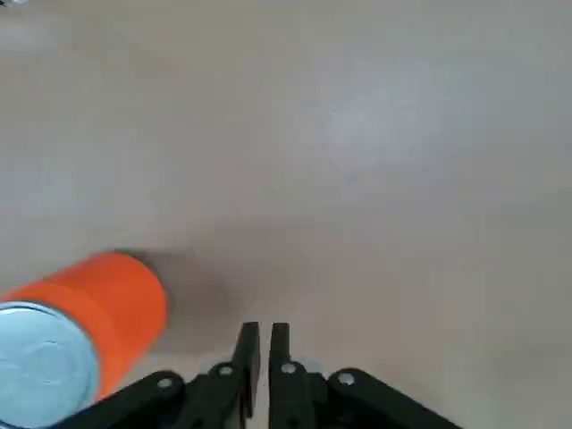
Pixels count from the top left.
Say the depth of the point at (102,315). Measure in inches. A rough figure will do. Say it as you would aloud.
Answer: Sixteen inches.
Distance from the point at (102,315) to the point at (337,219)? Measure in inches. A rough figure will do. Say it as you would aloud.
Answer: Fourteen inches.
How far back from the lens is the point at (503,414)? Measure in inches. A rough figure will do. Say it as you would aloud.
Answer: Twenty-four inches.
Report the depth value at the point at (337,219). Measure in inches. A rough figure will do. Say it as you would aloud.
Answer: Twenty-two inches.
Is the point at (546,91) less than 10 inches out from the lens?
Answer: No.
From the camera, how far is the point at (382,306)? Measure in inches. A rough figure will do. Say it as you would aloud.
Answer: Twenty-three inches.
